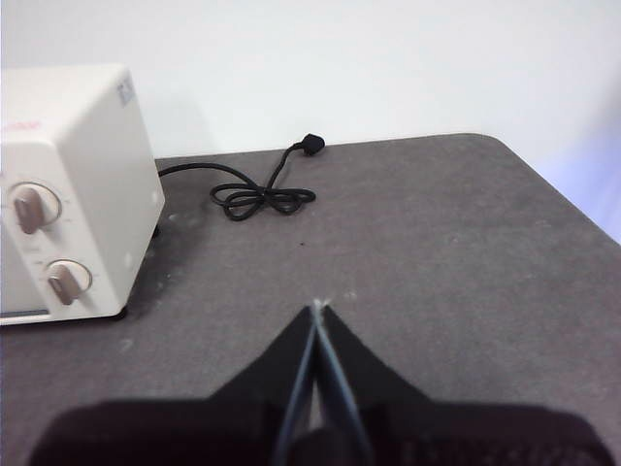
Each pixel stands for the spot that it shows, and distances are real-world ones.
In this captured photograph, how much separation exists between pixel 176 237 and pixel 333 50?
38.5 cm

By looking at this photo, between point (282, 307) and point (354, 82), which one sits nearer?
point (282, 307)

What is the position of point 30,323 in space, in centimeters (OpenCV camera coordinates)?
(-28.8, 9.3, 44.0)

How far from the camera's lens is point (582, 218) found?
0.575 m

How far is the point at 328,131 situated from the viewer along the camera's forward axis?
78.1 centimetres

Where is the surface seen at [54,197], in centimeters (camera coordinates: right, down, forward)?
(-20.0, -2.6, 33.4)

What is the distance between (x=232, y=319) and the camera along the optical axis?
44.2 cm

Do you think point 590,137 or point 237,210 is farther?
point 590,137

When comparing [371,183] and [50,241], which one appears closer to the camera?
[50,241]

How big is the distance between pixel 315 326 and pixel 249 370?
2.6cm

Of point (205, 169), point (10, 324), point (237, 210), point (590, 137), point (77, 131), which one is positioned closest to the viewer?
point (77, 131)

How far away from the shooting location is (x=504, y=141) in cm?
83.0

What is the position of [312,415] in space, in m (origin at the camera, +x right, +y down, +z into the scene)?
(-0.004, 0.148, 0.353)

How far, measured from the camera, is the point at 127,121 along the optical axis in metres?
0.461

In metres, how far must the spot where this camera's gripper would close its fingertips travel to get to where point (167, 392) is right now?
0.294

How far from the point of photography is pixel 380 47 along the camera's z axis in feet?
2.314

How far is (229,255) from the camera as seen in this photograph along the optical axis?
530 millimetres

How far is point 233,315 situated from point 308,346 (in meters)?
0.362

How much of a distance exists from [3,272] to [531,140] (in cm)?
83.8

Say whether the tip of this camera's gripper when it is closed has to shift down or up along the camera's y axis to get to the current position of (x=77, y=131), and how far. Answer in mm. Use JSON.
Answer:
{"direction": "up", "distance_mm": 105}

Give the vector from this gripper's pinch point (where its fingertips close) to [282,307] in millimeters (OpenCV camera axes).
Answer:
(-37, 53, 321)

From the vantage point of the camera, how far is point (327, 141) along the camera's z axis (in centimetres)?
79.2

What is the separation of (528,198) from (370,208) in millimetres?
224

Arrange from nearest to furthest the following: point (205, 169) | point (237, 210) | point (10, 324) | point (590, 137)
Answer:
point (10, 324), point (237, 210), point (205, 169), point (590, 137)

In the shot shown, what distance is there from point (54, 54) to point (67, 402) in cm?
51.8

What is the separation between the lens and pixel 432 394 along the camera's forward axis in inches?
14.47

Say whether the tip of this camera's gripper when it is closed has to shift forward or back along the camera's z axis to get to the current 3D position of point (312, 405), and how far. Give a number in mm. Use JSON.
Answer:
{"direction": "forward", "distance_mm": 225}
